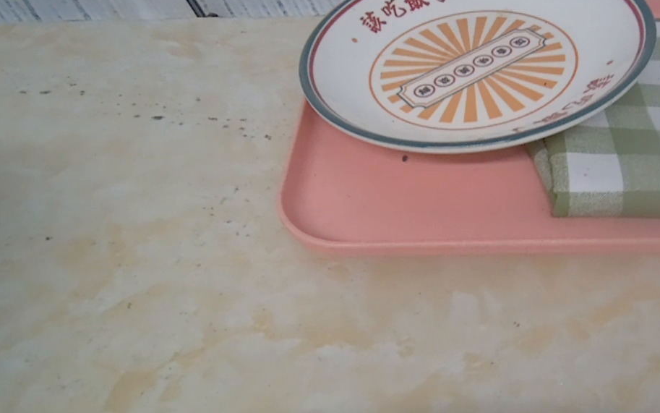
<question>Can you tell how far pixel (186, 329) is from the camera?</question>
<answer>22.0 cm</answer>
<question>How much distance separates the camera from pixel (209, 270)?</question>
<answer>23.8 cm</answer>
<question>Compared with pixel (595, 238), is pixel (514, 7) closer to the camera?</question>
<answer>no</answer>
